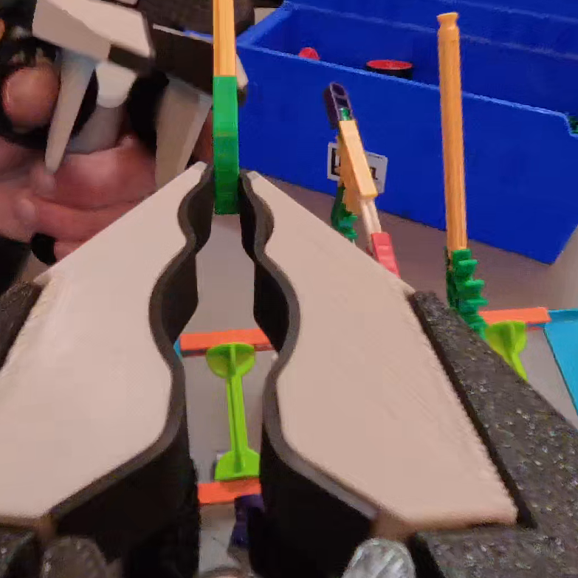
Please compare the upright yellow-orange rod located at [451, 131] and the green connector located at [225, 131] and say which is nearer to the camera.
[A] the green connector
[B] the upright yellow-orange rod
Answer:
A
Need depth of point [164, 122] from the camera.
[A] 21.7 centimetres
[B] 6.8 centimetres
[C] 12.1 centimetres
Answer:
A
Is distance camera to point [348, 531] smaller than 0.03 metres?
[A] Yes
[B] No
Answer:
B
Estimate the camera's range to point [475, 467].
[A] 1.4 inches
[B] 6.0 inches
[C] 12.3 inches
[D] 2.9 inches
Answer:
D
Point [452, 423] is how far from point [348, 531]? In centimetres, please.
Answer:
1.8 centimetres
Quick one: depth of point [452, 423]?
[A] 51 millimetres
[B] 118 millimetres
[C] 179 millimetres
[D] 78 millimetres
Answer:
D
